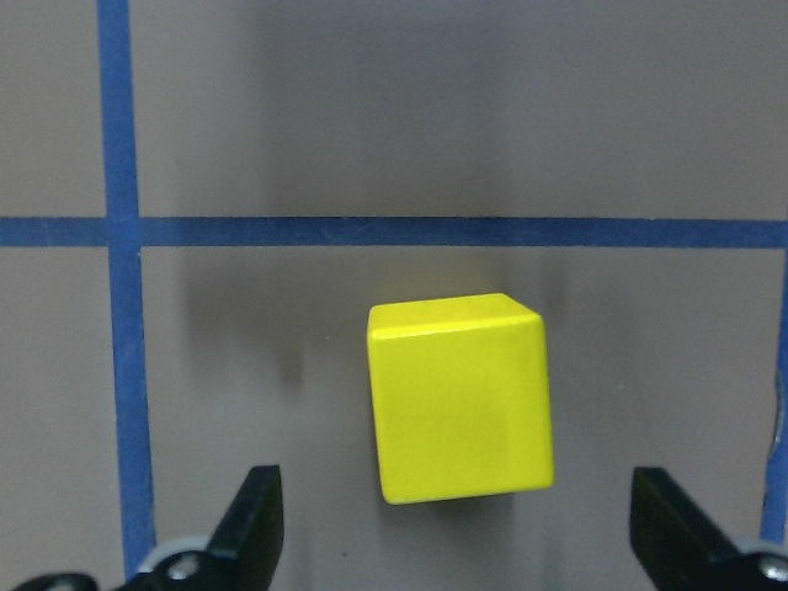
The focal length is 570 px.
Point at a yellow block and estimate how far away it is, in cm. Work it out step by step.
Position in the image: (458, 363)
Edges: (373, 405), (547, 389)
Span in pixels = √((547 - 373)² + (405 - 389)²) = 175 px
True span ≈ 4.7 cm
Depth = focal length × true span / span in pixels = 570 × 4.7 / 175 = 15.3 cm
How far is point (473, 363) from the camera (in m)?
0.152
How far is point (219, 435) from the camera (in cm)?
20.3
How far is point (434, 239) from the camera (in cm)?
19.9
